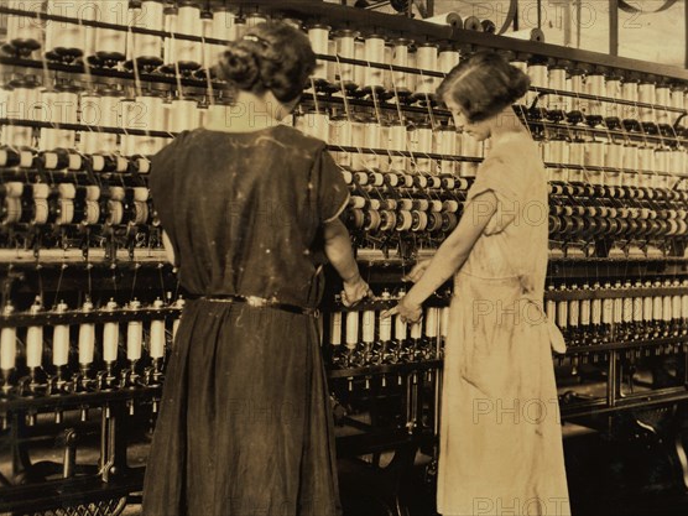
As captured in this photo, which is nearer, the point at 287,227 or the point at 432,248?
the point at 287,227

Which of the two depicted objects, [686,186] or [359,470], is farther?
[686,186]

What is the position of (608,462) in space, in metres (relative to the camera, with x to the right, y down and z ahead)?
(1.51, 1.17, 4.74)

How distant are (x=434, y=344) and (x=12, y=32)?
2.06 metres

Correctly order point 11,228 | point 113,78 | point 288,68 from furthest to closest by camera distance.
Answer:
1. point 113,78
2. point 11,228
3. point 288,68

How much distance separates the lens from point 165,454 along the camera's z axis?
2.19m

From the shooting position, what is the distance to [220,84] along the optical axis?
340 cm

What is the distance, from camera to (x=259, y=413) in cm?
216

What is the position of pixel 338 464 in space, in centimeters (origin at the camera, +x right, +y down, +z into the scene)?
(-3, 102, 409)

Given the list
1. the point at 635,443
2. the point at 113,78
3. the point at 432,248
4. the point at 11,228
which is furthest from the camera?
the point at 635,443

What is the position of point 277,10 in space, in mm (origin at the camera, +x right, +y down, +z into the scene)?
(-277, -1034, 3472)

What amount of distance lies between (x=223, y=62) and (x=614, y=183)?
3034 mm

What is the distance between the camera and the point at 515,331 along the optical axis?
2.64m

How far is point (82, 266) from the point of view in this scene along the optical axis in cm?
278

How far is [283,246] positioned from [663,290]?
2.92 metres

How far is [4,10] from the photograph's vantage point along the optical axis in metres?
2.76

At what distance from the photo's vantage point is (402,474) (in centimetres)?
351

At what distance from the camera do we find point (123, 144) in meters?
3.09

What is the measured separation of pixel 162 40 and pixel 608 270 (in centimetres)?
249

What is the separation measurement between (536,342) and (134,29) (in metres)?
1.82

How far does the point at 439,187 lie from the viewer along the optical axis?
3649mm

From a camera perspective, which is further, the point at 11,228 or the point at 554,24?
the point at 554,24

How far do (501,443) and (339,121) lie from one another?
162 cm
